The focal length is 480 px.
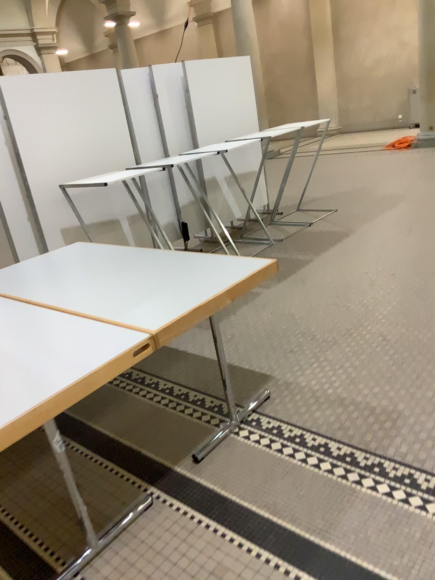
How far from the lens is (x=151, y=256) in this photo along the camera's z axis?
107 inches

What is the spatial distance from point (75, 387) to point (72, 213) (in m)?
2.82

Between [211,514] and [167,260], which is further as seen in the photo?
[167,260]

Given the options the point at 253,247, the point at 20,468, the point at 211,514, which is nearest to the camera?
the point at 211,514

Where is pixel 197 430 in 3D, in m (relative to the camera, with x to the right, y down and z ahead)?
(-0.10, 0.73, 2.39)

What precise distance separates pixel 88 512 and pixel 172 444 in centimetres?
49

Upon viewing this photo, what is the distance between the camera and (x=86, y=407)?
2.73 metres

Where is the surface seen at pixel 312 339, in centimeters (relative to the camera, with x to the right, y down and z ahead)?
(61, 36, 306)

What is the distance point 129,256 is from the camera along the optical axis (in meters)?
2.80

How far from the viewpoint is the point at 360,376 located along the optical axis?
2.60 metres

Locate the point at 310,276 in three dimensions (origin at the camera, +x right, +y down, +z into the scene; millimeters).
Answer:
(787, -61, 4039)

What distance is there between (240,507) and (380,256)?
9.57 ft

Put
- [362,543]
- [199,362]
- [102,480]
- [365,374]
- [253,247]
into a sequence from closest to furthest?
[362,543] < [102,480] < [365,374] < [199,362] < [253,247]

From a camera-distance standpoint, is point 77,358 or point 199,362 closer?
point 77,358

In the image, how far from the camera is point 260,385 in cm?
268

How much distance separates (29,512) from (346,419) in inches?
57.8

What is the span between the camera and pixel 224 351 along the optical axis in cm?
308

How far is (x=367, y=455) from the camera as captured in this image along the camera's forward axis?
6.70ft

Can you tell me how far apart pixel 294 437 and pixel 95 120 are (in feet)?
11.0

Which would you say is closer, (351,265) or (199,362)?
(199,362)

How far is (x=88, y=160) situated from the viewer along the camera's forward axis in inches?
169

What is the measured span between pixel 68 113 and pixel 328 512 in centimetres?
362

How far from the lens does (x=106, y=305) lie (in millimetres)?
2125
